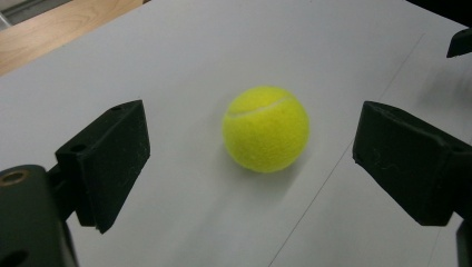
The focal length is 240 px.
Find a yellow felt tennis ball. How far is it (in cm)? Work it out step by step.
Pixel: (266, 124)
Endpoints: (223, 129), (308, 129)
Span in pixels = 308 - 223 = 85 px
Actual span ≈ 6.2 cm
Distance from the camera = focal length * actual span / span in pixels = 240 * 6.2 / 85 = 17.5 cm
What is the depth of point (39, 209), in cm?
5.2
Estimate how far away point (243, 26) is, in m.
0.303
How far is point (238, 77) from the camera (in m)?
0.259
